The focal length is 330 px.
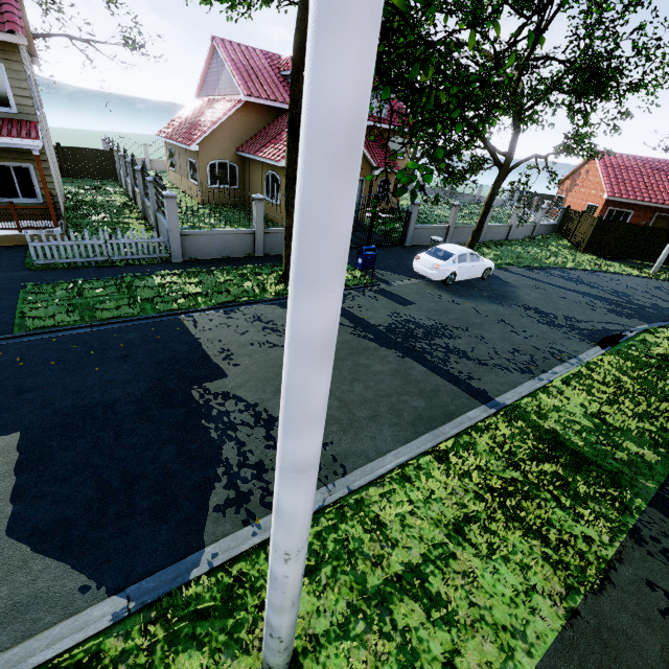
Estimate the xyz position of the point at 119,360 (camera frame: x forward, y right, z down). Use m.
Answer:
(7.54, -4.84, 0.58)

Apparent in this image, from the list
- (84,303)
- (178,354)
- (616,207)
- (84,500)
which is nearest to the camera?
(84,500)

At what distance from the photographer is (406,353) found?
9.34 metres

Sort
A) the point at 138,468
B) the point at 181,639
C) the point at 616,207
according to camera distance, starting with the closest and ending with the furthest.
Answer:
the point at 181,639, the point at 138,468, the point at 616,207

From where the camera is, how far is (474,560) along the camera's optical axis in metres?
4.64

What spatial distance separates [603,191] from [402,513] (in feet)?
114

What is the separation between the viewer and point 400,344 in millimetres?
9758

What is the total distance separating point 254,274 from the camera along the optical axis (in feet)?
41.2

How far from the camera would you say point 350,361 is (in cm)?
867

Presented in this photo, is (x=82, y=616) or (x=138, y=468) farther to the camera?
(x=138, y=468)

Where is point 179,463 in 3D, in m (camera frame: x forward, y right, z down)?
(5.46, -2.53, 2.11)

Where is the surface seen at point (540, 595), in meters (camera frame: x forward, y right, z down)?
(4.34, 2.68, 3.38)

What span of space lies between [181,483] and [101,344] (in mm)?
4709

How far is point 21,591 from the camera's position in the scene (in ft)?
12.5

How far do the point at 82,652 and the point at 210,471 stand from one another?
7.56 ft

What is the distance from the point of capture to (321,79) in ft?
3.36

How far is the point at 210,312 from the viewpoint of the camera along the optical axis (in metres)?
10.1

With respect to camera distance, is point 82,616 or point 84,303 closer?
point 82,616

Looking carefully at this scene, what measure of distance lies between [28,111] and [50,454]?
13559 millimetres

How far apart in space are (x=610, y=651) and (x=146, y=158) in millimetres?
41017

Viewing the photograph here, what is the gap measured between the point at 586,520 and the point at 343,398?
4608mm

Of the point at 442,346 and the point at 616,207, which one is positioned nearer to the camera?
the point at 442,346

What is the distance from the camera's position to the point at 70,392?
6496mm
